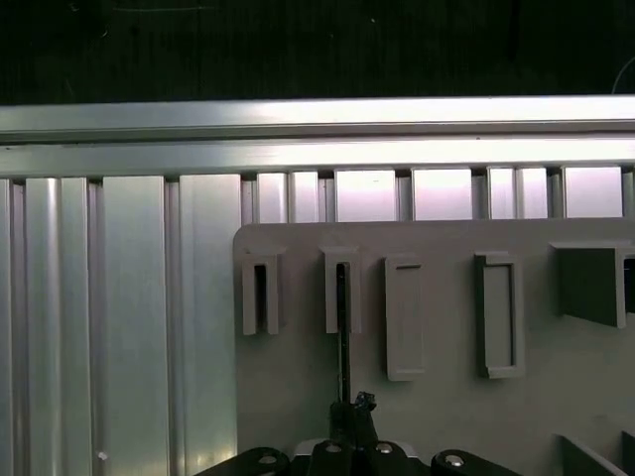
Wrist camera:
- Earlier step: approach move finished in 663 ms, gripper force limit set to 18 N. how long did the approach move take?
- The approach move took 663 ms.
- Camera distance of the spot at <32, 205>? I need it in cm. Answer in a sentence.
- The distance between the lens and the spot at <32, 205> is 19.7 cm.
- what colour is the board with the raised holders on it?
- The board is grey.
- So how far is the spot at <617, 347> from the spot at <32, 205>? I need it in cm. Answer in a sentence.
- The real-world distance between the spot at <617, 347> and the spot at <32, 205> is approximately 30.6 cm.
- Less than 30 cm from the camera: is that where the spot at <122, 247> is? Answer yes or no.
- yes
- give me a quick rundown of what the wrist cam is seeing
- A flat board with several raised rectangular holders sits on a grooved metal surface. The black gripper comes in from the bottom edge, with a thin dark piece extending up to one of the slotted holders. Beyond the metal edge at the top it's mostly dark.
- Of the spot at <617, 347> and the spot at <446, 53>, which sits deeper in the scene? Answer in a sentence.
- As for the spot at <617, 347> and the spot at <446, 53>, the farther away is the spot at <446, 53>.
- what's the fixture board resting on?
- A grooved, silvery metal surface
